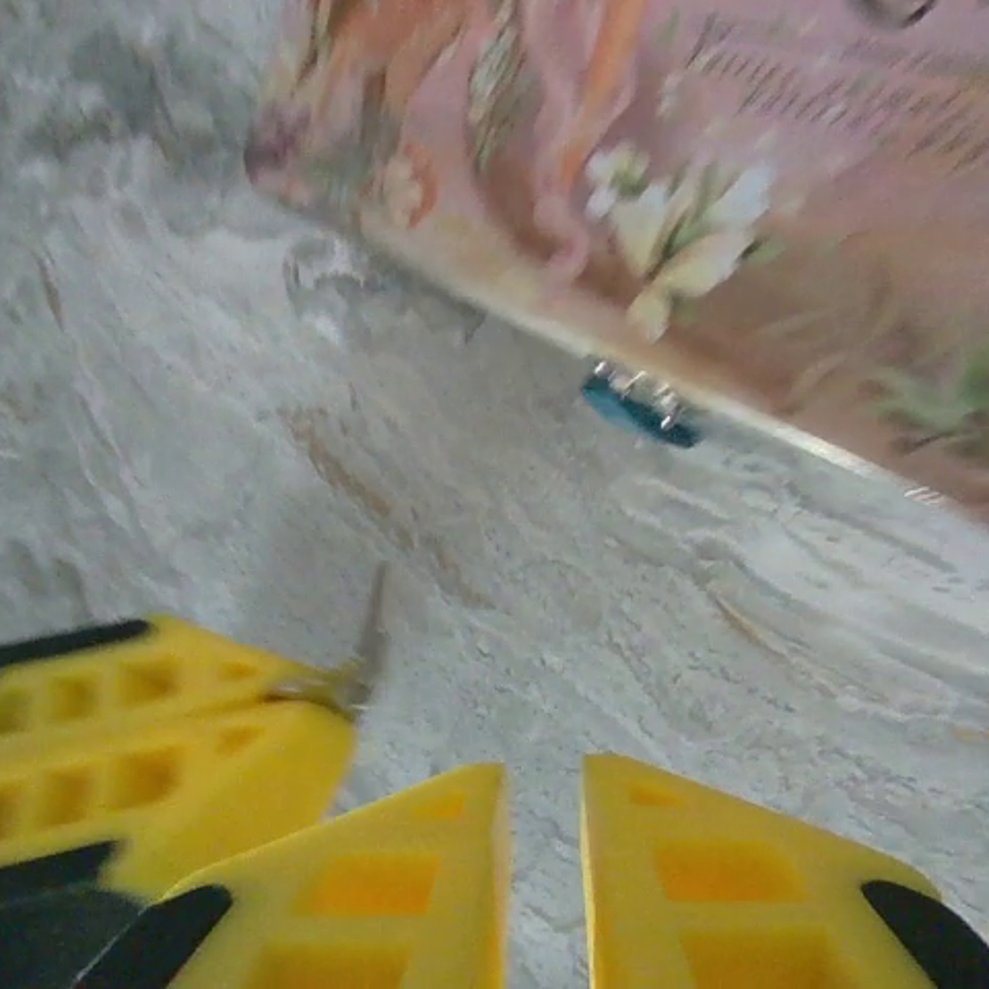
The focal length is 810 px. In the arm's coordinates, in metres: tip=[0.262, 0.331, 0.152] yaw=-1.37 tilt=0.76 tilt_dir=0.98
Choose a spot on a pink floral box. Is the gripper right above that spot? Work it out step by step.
Pink floral box: at (889, 227)
Where the gripper would land: (837, 654)
Gap right in the picture ≈ 0.031 m
Gap up in the picture ≈ 0.076 m
Picture right, in the arm's axes = (cos(yaw), sin(yaw)) = (cos(-1.37), sin(-1.37)) = (0.199, -0.980)
Picture up, in the arm's axes = (-sin(yaw), cos(yaw)) = (0.980, 0.199)
Move = gap right · picture right + gap up · picture up = 0.031 · (0.199, -0.980) + 0.076 · (0.980, 0.199) = (0.081, -0.015) m
New position = tip + move = (0.262, 0.331) + (0.081, -0.015) = (0.343, 0.316) m
Distance to move = √(0.081² + (-0.015)²) = 0.082 m
Lined up (within 0.02 m)? 0.082 ≥ 0.02, so no
